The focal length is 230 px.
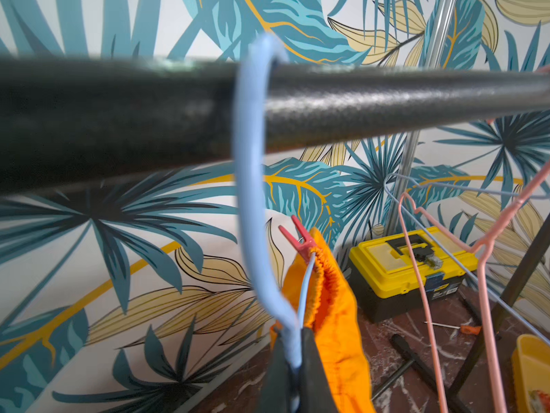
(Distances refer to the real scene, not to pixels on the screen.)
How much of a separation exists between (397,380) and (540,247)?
0.43 metres

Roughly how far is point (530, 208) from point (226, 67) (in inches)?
36.72

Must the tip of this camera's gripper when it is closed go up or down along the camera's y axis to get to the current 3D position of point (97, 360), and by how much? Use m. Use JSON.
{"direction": "down", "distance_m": 0.176}

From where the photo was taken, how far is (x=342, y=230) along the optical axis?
0.75 metres

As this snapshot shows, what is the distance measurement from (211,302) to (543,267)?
0.94m

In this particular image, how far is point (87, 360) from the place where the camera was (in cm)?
37.9

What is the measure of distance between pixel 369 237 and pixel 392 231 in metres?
0.14

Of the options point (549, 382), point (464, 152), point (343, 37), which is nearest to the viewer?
point (343, 37)

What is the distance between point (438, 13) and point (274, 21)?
1.957 feet

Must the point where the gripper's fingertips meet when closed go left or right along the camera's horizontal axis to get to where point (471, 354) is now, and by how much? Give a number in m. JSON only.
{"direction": "right", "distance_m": 0.374}

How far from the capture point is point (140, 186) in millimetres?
340

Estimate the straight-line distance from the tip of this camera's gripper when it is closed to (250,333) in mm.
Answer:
592

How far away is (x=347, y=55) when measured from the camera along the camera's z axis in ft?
1.64

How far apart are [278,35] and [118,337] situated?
532 mm

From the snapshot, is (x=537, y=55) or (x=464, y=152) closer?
(x=537, y=55)

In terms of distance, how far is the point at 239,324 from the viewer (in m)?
0.58

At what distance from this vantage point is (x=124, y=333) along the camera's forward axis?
1.319ft

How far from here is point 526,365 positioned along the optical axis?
542 mm

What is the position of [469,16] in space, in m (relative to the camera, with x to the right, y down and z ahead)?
(0.544, -0.498, 0.594)

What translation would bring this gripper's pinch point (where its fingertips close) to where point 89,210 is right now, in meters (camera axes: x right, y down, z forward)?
(-0.240, -0.045, 0.218)

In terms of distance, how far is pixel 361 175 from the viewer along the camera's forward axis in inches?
27.81

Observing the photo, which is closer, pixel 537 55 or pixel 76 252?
pixel 76 252

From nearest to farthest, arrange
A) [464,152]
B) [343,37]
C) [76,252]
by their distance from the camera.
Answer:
[76,252] → [343,37] → [464,152]

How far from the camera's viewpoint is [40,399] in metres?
0.36

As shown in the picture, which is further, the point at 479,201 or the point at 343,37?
the point at 479,201

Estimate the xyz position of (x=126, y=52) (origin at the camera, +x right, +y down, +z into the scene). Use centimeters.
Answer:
(-16.9, -16.6, 28.1)

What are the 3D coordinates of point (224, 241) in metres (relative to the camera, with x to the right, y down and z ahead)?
(-0.096, 0.064, 0.464)
